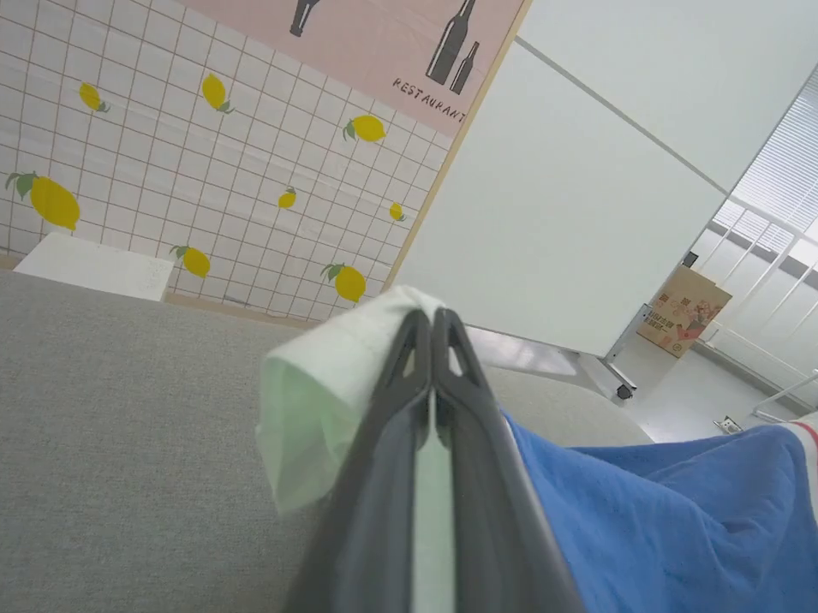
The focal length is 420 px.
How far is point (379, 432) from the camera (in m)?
0.068
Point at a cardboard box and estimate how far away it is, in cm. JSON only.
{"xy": [689, 302], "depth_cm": 262.5}
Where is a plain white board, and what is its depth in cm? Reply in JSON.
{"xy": [571, 212], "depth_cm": 137.1}
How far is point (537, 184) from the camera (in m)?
1.276
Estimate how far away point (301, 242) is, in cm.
95.4
